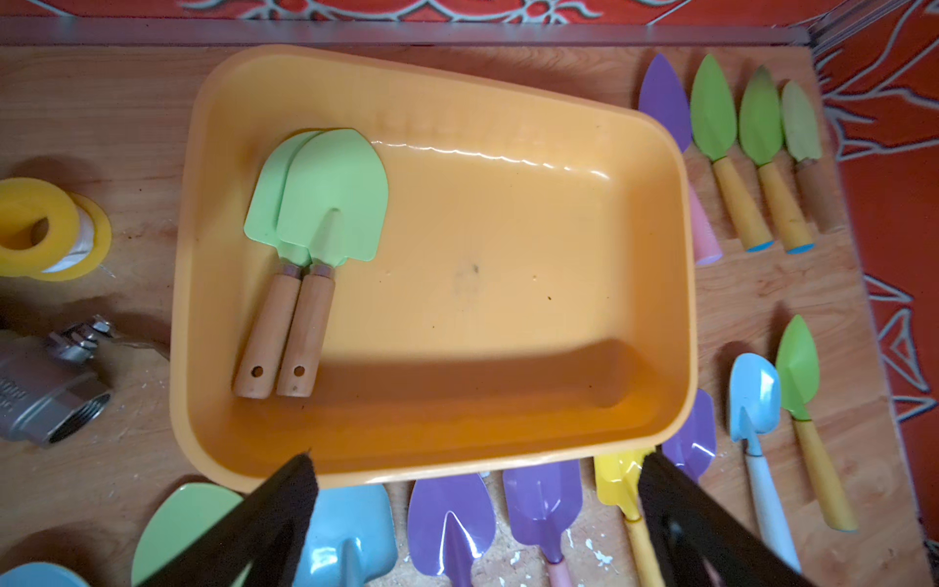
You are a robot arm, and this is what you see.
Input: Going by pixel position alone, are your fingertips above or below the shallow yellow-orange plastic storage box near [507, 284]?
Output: below
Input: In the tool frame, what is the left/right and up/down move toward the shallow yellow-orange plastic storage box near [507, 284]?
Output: right 3.0 cm, down 4.8 cm
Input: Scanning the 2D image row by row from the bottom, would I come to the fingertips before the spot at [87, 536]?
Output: no
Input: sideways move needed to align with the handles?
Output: left 11.7 cm
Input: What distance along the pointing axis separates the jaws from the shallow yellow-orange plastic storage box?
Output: 20.6 cm
